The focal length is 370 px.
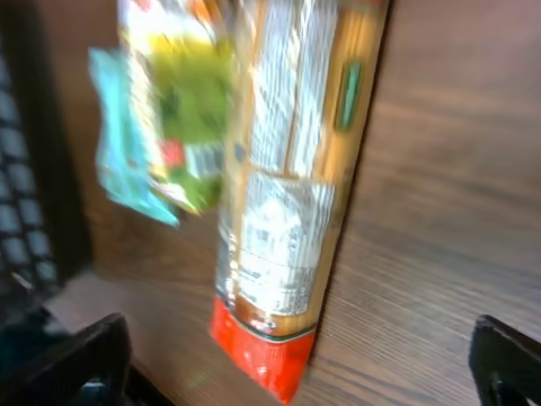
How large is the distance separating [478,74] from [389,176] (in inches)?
2.38

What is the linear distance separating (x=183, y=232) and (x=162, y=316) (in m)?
0.119

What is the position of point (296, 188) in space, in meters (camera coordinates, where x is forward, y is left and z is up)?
(0.180, -0.013, 0.007)

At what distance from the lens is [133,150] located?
0.907 feet

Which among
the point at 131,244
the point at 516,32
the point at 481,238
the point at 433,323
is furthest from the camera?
the point at 131,244

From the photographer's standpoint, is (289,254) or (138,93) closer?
(289,254)

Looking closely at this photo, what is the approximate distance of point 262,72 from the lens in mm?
165

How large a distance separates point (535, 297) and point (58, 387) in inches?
6.90

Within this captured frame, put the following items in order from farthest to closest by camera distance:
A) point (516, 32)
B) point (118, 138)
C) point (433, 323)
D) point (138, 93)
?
1. point (118, 138)
2. point (138, 93)
3. point (433, 323)
4. point (516, 32)

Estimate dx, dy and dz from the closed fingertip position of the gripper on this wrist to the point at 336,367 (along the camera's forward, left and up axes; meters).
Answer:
(0.146, -0.037, -0.075)

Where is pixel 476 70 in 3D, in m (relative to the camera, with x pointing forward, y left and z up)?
(0.145, -0.086, 0.055)

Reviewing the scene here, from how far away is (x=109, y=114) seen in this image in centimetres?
28.7

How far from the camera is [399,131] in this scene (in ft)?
0.567

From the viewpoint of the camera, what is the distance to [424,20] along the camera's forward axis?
15.3 cm

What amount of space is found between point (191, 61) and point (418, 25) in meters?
0.125

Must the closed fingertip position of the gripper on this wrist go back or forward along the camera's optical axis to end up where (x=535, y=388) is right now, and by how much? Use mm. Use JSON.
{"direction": "back", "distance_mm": 28}

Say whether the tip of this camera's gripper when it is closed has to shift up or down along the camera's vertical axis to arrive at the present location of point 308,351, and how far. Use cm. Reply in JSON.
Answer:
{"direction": "down", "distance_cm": 6.2}

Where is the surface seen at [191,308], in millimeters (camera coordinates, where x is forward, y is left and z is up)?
(346, 73, -98)

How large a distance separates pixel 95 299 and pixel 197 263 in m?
0.262

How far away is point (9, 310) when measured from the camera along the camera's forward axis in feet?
1.320

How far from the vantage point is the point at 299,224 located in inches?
7.37

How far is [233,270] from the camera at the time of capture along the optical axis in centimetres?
21.7

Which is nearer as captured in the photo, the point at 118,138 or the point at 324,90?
the point at 324,90

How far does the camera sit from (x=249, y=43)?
0.542ft

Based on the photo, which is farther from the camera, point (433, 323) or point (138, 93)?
point (138, 93)

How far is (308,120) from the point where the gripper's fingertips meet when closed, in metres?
0.102
